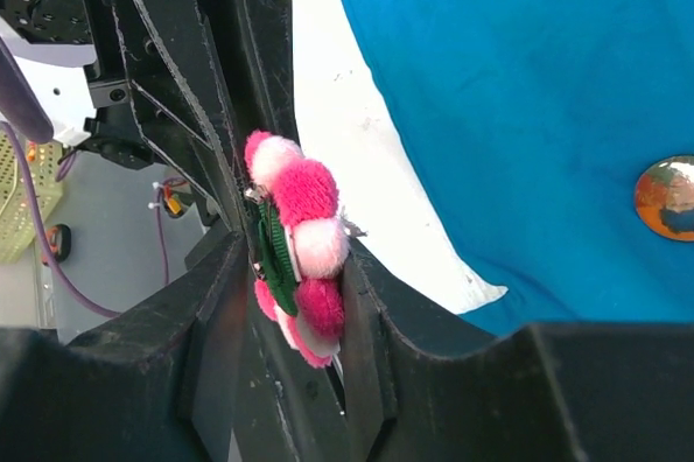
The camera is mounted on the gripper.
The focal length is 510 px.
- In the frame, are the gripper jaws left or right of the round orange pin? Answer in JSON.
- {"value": "left"}
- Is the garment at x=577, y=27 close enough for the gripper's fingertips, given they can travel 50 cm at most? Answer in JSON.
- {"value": true}
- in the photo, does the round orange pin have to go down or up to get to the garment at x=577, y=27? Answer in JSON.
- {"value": "up"}
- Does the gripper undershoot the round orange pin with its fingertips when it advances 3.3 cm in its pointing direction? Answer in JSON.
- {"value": true}
